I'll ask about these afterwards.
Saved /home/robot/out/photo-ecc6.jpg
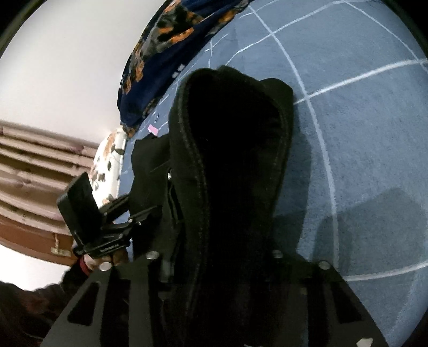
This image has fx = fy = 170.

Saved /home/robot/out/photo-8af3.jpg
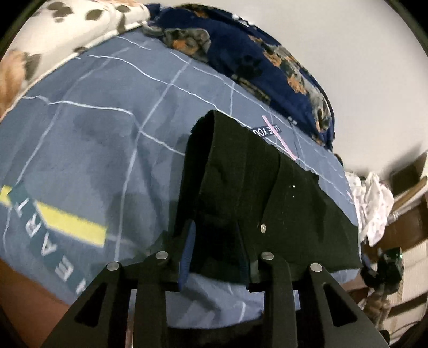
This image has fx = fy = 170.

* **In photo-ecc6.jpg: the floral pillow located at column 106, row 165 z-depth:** 0.740 metres
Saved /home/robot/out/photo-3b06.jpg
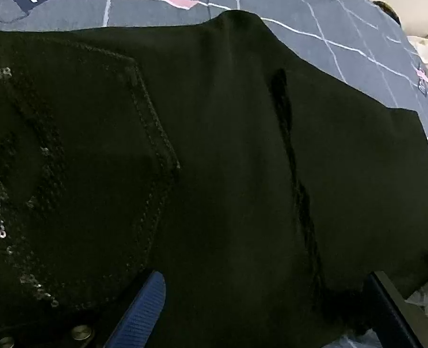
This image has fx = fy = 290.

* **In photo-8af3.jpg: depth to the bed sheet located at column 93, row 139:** 0.132 metres
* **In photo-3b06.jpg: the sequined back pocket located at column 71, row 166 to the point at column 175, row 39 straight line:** 0.101 metres
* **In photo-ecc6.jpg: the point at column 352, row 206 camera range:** 0.066 metres
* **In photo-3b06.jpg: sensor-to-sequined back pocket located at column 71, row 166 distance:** 0.114 metres
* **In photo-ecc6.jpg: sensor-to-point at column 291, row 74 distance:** 0.110 metres
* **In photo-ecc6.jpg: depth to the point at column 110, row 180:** 0.711 metres
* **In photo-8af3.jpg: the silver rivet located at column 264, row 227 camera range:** 0.183 metres
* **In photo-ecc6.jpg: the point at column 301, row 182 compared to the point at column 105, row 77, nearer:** the point at column 301, row 182
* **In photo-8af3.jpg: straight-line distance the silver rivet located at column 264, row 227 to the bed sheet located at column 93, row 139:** 0.212 metres
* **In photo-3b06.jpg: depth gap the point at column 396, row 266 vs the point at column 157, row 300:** 0.087 metres
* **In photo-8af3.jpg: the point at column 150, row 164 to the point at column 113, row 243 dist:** 0.086 metres
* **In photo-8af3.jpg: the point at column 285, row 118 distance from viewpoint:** 0.452 metres
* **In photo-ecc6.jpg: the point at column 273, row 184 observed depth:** 0.085 metres
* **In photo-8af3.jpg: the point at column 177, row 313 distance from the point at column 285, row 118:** 0.528 metres
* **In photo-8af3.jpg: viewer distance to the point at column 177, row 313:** 0.107 metres
